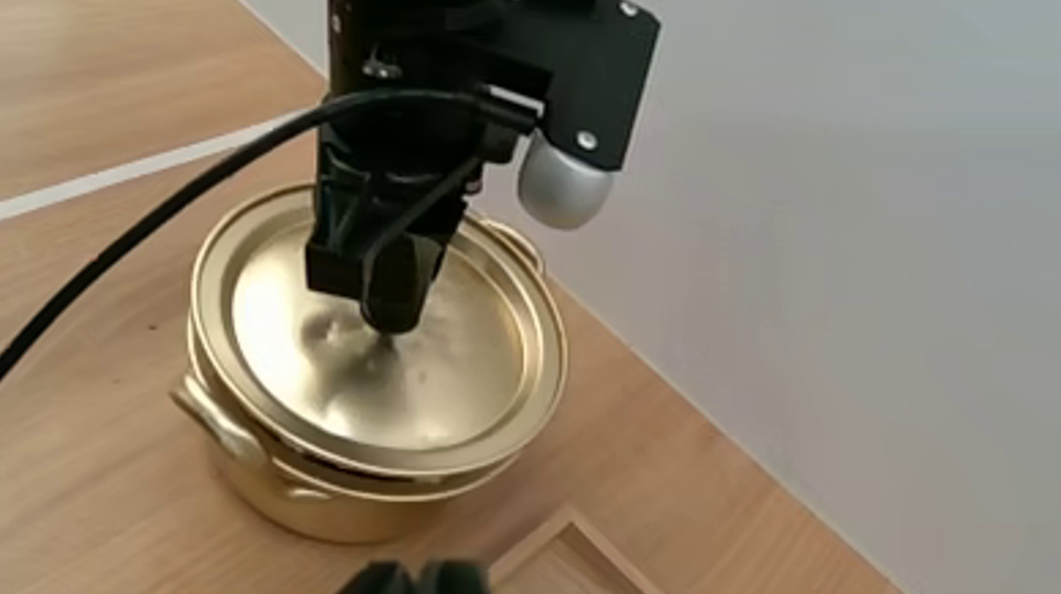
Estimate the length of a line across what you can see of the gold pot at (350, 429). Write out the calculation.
Real size: about 16.2 cm
Edges: (190, 340), (555, 405)
Size in pixels = sqrt((555 - 190)^2 + (405 - 340)^2) = 371 px
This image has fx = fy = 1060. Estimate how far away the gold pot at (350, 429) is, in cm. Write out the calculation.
Depth = focal length * real size / size in pixels = 1060 * 16.2 / 371 = 46.3 cm
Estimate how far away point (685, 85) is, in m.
0.57
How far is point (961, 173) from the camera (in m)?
0.50
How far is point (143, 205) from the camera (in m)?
0.60
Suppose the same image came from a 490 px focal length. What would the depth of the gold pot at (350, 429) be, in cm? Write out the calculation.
Depth = focal length * real size / size in pixels = 490 * 16.2 / 371 = 21.4 cm
